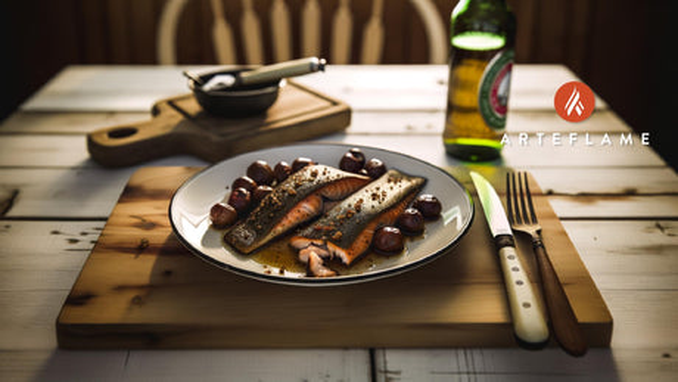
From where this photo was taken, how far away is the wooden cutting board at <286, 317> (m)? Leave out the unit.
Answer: 0.843
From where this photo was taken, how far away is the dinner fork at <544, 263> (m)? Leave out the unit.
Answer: 0.894
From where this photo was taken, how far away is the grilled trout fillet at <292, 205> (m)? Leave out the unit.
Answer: 0.973
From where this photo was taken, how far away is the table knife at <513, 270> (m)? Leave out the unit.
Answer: 0.867
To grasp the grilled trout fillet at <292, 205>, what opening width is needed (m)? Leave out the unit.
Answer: 0.044
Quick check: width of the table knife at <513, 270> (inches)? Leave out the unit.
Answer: 0.7
